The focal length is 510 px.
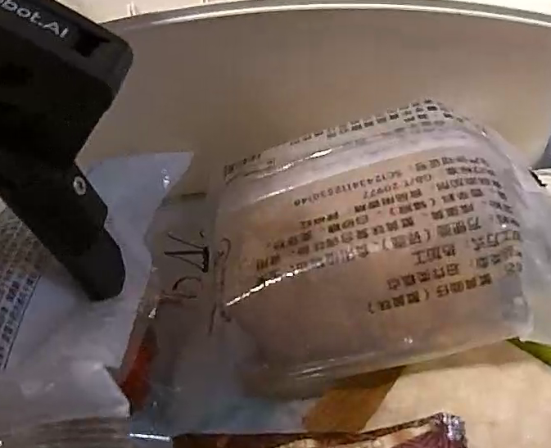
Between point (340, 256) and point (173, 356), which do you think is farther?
point (173, 356)

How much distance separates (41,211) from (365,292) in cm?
8.0

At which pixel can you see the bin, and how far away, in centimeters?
[309,70], 17.5 centimeters

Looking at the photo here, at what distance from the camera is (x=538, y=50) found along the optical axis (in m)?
0.159

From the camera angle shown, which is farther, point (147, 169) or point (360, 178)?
point (147, 169)

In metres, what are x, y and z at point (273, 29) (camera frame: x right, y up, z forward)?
(-0.001, 0.067, 0.163)

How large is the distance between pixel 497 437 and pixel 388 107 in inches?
4.87

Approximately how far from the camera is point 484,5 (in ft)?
0.494

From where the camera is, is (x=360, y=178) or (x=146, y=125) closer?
(x=360, y=178)

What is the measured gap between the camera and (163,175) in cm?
16.7

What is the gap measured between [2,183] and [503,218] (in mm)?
121

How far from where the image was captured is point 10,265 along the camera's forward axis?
0.117 metres

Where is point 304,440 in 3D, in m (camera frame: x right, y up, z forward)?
(0.007, -0.053, 0.116)

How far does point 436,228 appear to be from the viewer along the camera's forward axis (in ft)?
0.384

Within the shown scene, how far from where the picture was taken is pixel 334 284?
120 mm

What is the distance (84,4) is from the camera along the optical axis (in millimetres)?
370

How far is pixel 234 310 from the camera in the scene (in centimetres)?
12.5

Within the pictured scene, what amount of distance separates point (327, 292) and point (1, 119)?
8.6 centimetres
